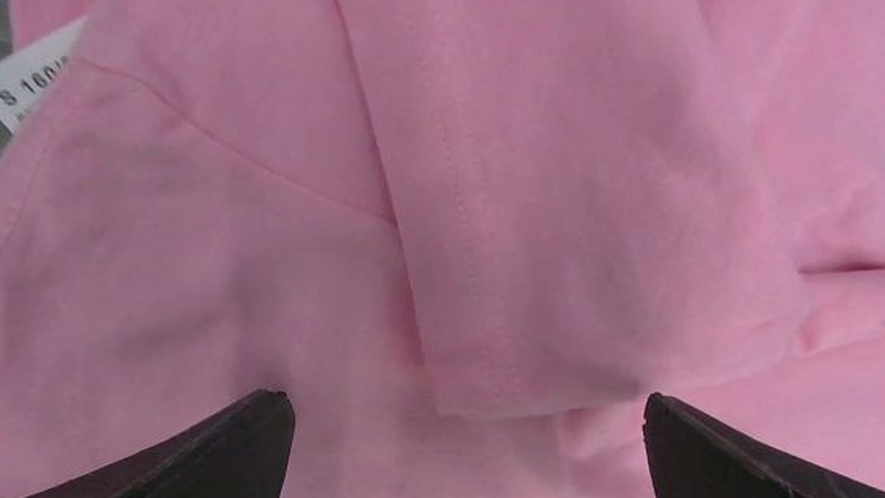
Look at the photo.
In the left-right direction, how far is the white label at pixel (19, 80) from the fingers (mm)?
97 mm left.
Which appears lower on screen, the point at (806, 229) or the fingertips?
The fingertips.
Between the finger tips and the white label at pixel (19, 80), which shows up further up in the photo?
The white label at pixel (19, 80).
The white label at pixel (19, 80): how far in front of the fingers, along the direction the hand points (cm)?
Approximately 4.6 cm.
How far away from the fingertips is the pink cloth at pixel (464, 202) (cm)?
Approximately 5.2 cm.
